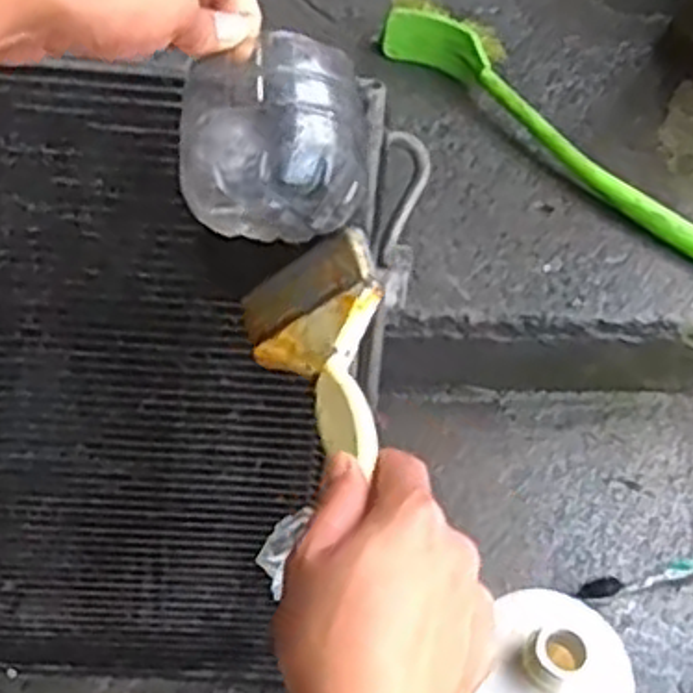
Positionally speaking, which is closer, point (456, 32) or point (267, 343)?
point (267, 343)

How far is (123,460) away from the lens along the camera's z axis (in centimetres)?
57.4

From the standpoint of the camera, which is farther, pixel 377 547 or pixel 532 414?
pixel 532 414

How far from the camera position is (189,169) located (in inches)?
16.97

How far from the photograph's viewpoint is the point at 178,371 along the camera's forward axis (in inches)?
21.65

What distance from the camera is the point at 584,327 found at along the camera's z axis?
0.76 meters

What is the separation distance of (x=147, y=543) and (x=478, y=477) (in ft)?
0.90

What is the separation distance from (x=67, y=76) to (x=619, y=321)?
0.45 m

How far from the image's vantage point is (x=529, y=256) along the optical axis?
793 millimetres

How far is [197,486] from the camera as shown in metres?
0.59

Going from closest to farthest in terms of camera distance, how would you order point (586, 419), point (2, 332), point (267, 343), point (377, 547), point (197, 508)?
point (377, 547) < point (267, 343) < point (2, 332) < point (197, 508) < point (586, 419)

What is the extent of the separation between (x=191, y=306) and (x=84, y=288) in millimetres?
55

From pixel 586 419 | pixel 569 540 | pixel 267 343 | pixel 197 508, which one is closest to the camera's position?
pixel 267 343

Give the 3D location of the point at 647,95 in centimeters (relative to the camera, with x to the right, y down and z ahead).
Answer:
(26.6, -22.2, 92.0)

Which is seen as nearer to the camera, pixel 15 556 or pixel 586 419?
pixel 15 556

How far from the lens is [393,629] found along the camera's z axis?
0.35m

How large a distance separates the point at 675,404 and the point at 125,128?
1.728ft

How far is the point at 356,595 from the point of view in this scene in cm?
35.5

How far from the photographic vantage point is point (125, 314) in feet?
1.74

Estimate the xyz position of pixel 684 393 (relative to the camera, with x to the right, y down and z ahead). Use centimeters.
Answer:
(27.3, 3.8, 83.7)

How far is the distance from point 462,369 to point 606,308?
11.7 centimetres

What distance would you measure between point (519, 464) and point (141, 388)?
1.112ft

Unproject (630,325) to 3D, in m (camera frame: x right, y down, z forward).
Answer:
(0.211, -0.016, 0.770)
